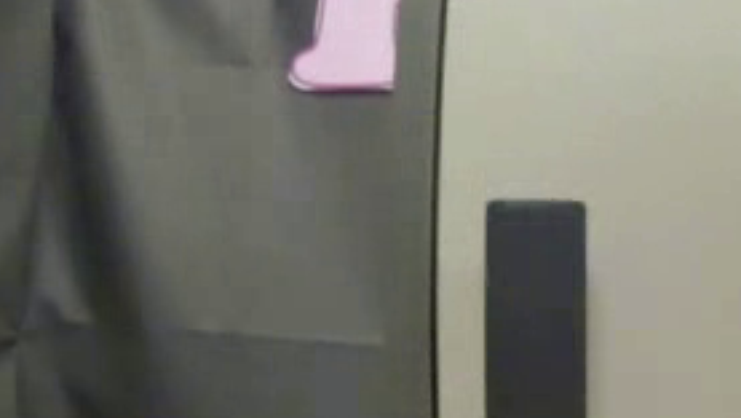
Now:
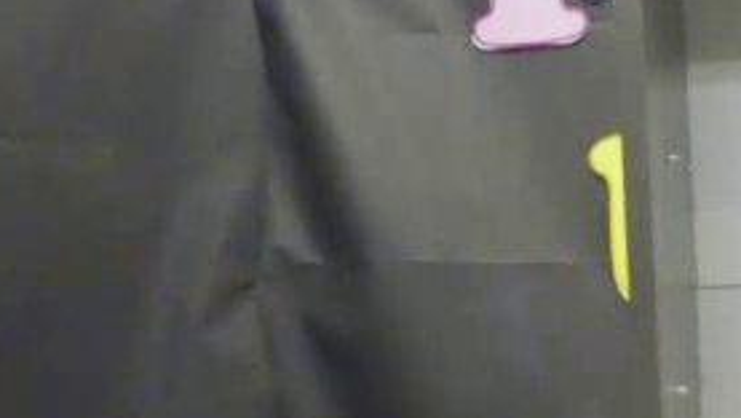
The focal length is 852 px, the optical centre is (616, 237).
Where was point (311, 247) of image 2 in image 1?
[81, 305]
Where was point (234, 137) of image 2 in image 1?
[9, 166]
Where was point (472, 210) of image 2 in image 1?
[264, 271]
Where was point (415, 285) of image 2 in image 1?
[193, 356]
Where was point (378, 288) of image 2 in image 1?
[151, 356]
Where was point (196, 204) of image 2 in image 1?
out of view
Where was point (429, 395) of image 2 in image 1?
out of view
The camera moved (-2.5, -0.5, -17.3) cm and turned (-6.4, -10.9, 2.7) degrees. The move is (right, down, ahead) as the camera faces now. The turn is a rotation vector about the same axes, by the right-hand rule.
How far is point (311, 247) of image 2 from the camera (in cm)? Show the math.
In image 1: (81, 305)
Lens distortion: too large to triangulate
Estimated depth ≈ 115.4 cm
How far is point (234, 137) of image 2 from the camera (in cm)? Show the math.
In image 1: (9, 166)
Lens distortion: too large to triangulate
Estimated depth ≈ 113.8 cm
